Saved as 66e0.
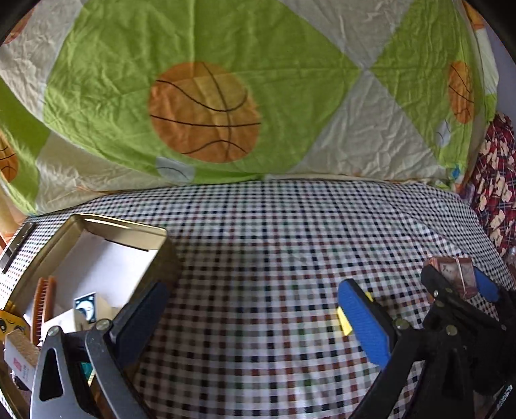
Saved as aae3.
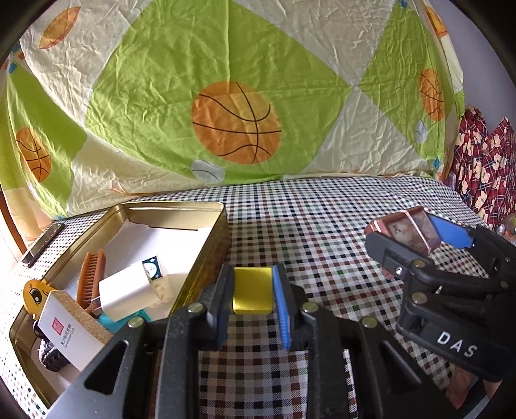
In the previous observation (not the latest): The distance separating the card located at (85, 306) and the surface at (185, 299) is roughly 10.5 cm.
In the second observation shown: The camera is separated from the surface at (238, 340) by 14.2 cm.
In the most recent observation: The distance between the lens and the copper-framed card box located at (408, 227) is 11.2 cm.
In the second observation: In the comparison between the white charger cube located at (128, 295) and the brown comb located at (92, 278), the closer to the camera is the white charger cube.
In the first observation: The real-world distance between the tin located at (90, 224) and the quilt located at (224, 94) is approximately 26.1 cm.
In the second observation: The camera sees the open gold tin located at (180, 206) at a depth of 25.5 cm.
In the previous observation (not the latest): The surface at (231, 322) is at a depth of 16.4 cm.
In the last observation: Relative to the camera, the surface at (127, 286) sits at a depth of 12.3 cm.
